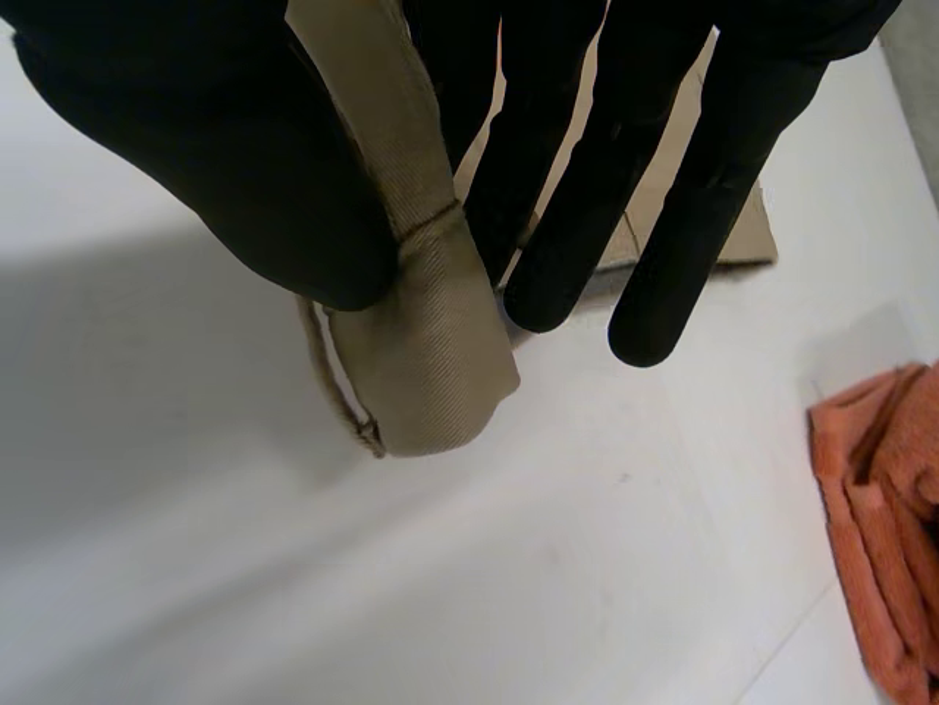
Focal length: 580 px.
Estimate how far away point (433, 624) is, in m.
0.217
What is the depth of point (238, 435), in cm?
19.4
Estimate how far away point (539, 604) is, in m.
0.243
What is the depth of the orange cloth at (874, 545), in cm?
39.9
